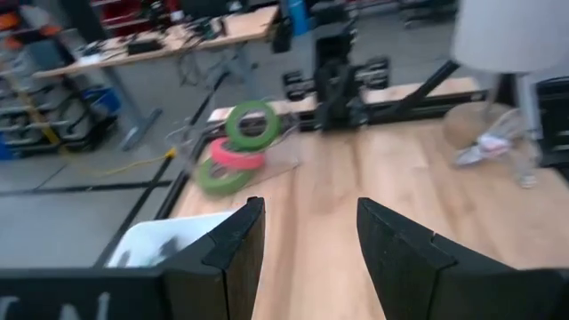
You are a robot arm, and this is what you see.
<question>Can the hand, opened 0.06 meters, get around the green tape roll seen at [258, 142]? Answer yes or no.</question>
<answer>No</answer>
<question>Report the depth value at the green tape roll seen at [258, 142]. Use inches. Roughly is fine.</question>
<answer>25 inches</answer>
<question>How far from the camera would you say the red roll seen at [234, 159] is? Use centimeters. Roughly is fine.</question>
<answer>60 centimeters</answer>
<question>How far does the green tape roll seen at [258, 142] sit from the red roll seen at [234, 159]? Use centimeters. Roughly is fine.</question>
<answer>7 centimeters</answer>
